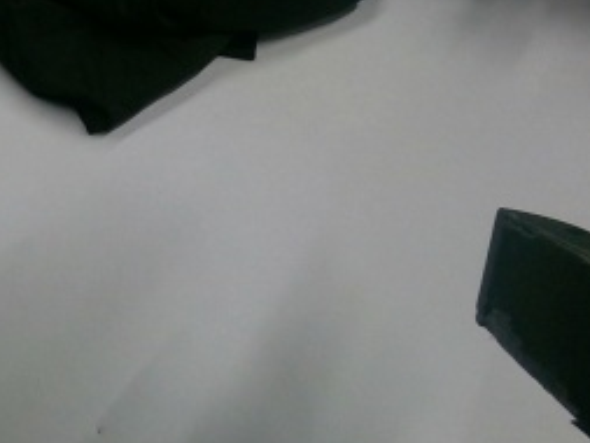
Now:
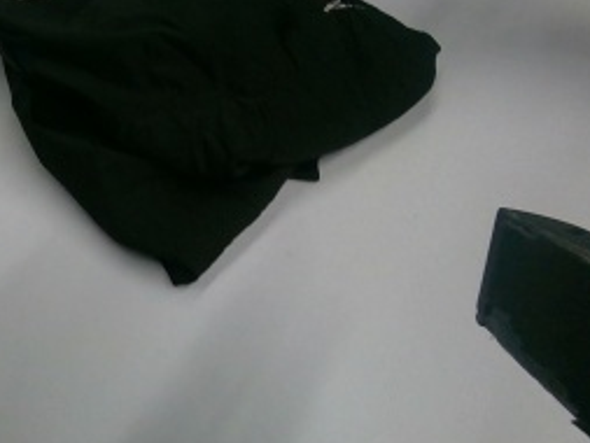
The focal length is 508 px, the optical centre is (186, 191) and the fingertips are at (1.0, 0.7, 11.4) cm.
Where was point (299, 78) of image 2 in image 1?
out of view
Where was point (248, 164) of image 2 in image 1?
[174, 15]
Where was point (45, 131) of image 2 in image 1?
out of view
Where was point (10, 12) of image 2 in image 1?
out of view
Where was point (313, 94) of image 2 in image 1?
out of view
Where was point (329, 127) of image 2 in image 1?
out of view
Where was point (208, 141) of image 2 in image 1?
out of view
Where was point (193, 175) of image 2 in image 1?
[115, 21]
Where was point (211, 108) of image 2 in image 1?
out of view
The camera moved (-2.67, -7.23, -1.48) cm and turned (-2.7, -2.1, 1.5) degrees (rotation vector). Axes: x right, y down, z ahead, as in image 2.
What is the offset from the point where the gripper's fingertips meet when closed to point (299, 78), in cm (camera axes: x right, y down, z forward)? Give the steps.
Same point in image 1: out of view, so can't triangulate
Estimated depth ≈ 25.1 cm
Right of the camera = (x - centre x) · depth / focal length = (299 - 186) · 25.1 / 508 = 5.6 cm
Down from the camera = (y - centre y) · depth / focal length = (78 - 191) · 25.1 / 508 = -5.6 cm
Offset = (right, down, depth) - fingertips = (5.6, -5.6, 25.1) - (1.0, 0.7, 11.4) = (4.6, -6.3, 13.7) cm
Between the fingers? no
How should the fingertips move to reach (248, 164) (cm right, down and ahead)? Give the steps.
Same point in image 1: (174, 15)
Lens distortion: small
With the camera's turn undone = (174, 15) rotated by (2.7, 2.1, -1.5) degrees = (188, -12)
Parallax in y = -12 - 164 = -176 px
Pixels from centre = -12 - 191 = -203 px
Depth = (focal length · move down - pixels from centre · move ahead) / parallax = (508 · (-7.23) - (-203) · (-1.48)) / (-176) = (-3672.84 - 300.44) / (-176) = -3973.28 / (-176) = 22.6 cm
Right of the camera = (x - centre x) · depth / focal length = (248 - 186) · 22.6 / 508 = 2.8 cm
Down from the camera = (y - centre y) · depth / focal length = (164 - 191) · 22.6 / 508 = -1.2 cm
Offset = (right, down, depth) - fingertips = (2.8, -1.2, 22.6) - (1.0, 0.7, 11.4) = (1.8, -1.9, 11.2) cm
Between the fingers? no
